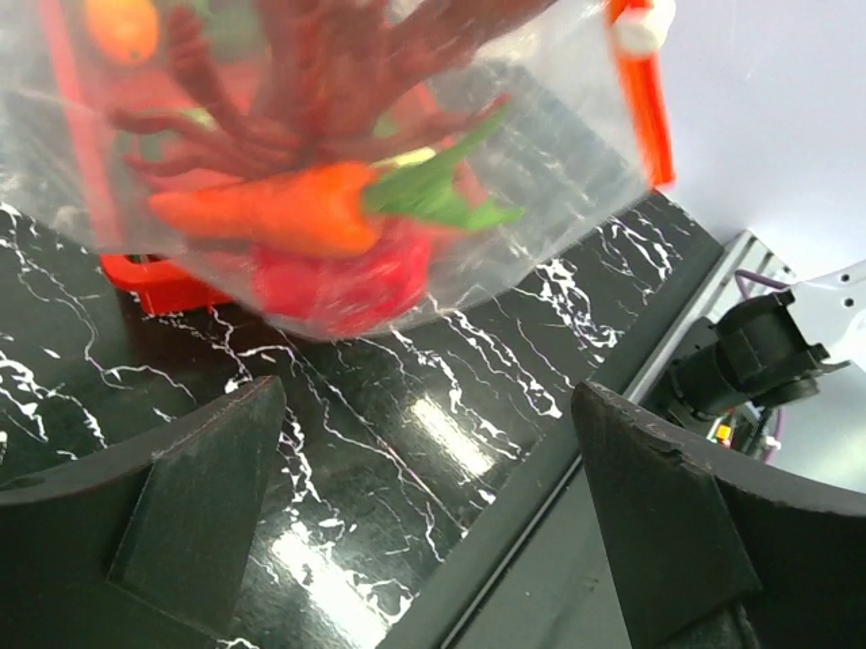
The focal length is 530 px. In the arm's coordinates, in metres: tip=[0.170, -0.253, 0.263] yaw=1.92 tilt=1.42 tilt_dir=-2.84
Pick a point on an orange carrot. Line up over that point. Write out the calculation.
Orange carrot: at (305, 212)
Where the gripper would land: (304, 540)
Gap right in the image ~ -0.042 m
Gap up in the image ~ 0.090 m
Image right, in the arm's axes = (cos(yaw), sin(yaw)) = (cos(1.92), sin(1.92)) = (-0.342, 0.940)
Image up, in the arm's axes = (-sin(yaw), cos(yaw)) = (-0.940, -0.342)
Move = gap right * image right + gap up * image up = -0.042 * (-0.342, 0.940) + 0.090 * (-0.940, -0.342) = (-0.070, -0.070) m
Target = tip + move = (0.170, -0.253) + (-0.070, -0.070) = (0.100, -0.323) m
Distance to move = sqrt((-0.070)**2 + (-0.070)**2) = 0.099 m
Lined up to begin with (within 0.02 m)? 0.099 >= 0.02, so no
